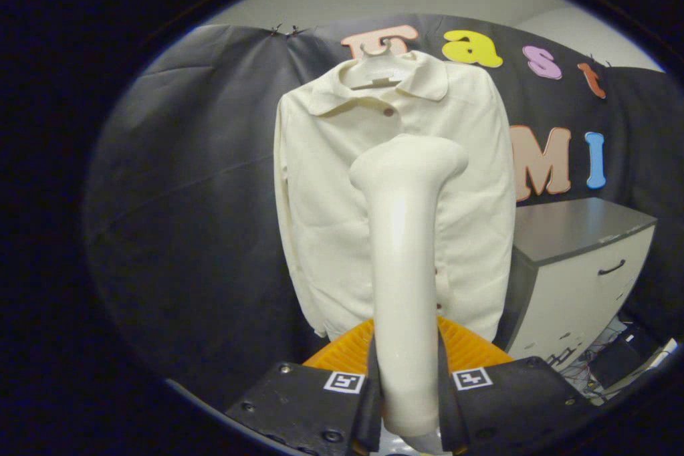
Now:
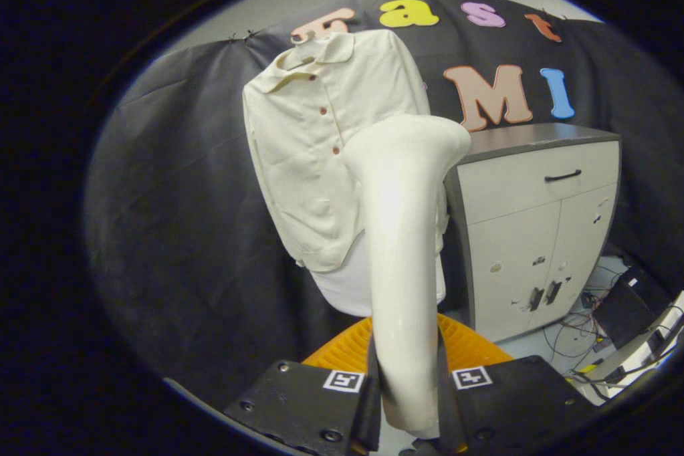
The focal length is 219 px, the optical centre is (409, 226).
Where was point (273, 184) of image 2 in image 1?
[306, 249]
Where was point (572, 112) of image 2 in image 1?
[603, 182]
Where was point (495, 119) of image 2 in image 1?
[538, 189]
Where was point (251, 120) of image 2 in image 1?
[284, 149]
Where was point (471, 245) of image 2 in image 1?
[521, 333]
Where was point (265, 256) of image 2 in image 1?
[274, 317]
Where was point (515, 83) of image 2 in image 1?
[563, 149]
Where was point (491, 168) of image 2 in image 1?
[565, 266]
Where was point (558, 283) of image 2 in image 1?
[572, 350]
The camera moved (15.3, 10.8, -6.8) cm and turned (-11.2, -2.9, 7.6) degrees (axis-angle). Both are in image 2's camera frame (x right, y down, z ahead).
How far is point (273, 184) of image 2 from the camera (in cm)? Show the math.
Match in image 1: (306, 249)
Lens distortion: too large to triangulate
Depth ≈ 41.8 cm
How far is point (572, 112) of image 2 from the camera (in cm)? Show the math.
Match in image 1: (603, 182)
Lens distortion: too large to triangulate
Depth ≈ 66.0 cm
